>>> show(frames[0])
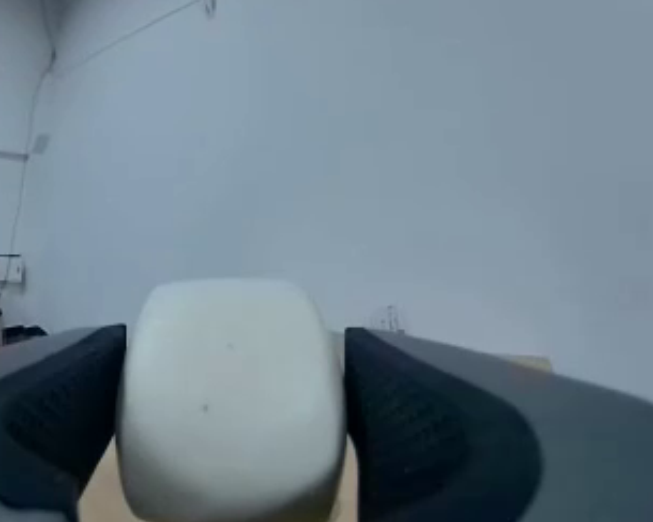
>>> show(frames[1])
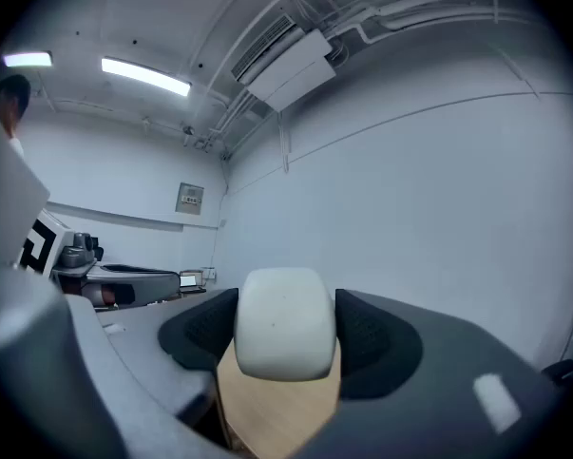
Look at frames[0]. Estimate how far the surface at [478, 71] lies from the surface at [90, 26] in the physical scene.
Around 203.7 cm.

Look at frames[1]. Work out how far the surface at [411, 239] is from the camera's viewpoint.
Around 68.1 cm.

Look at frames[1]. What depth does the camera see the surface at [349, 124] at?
Around 99.8 cm.

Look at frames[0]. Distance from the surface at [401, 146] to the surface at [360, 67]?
Around 27.2 cm.

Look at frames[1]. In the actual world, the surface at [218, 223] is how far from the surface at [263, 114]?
Around 190.4 cm.

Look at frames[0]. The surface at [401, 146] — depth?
Around 87.4 cm.

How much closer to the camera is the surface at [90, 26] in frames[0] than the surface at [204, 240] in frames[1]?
100.1 cm.

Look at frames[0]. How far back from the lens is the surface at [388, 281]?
Around 94.2 cm.

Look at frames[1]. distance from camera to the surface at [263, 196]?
Around 169.2 cm.

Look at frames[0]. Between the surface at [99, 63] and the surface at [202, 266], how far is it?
Around 132.0 cm.

